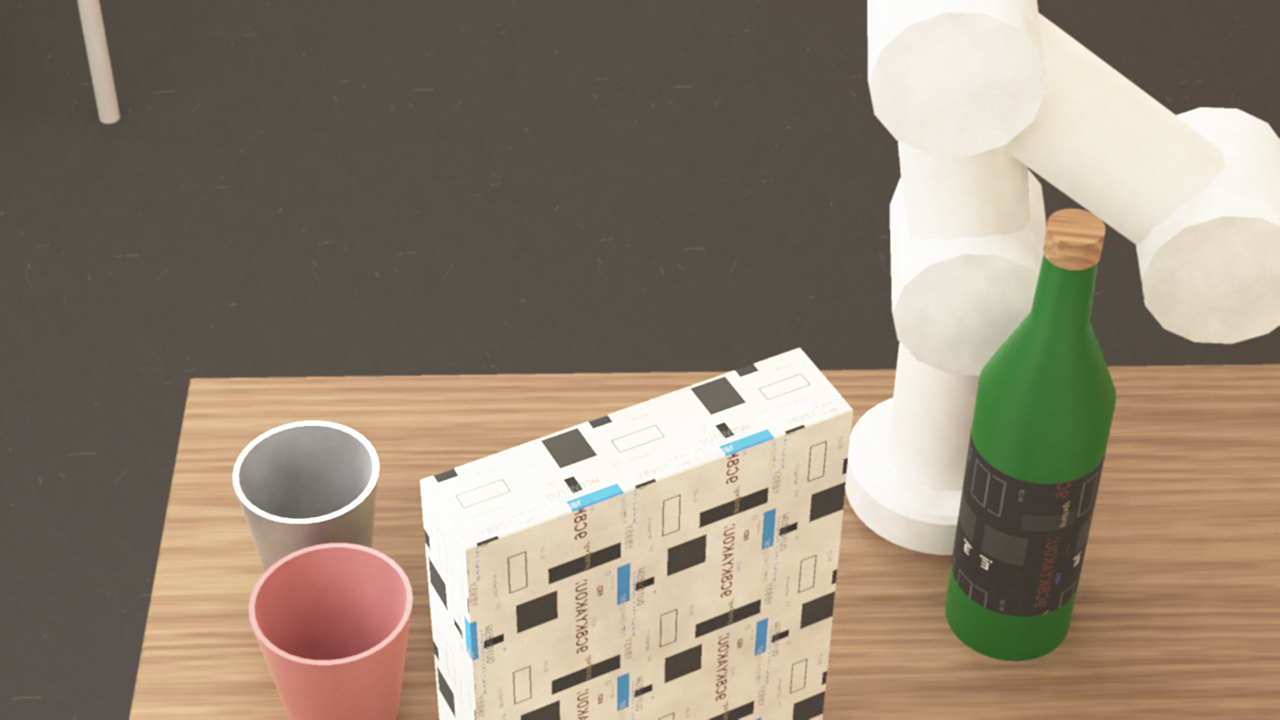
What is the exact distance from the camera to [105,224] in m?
2.934

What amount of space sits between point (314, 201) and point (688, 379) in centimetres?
155.2

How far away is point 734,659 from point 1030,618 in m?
0.221

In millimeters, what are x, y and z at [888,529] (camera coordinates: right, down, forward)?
(155, 106, 1390)

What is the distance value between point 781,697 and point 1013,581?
0.536 feet

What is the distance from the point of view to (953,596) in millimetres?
1332

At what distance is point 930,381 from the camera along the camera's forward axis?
4.370ft

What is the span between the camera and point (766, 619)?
1165mm

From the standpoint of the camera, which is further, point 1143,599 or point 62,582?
point 62,582

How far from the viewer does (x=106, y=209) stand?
295.7cm

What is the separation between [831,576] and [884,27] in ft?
0.950

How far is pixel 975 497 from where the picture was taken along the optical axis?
1.266 meters

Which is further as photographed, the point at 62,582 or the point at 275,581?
the point at 62,582

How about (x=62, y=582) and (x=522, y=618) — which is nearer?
(x=522, y=618)

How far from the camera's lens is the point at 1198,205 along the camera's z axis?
121.2 centimetres

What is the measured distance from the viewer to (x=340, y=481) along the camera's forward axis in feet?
4.440

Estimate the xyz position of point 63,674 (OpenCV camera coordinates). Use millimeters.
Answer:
(-613, 334, 2363)
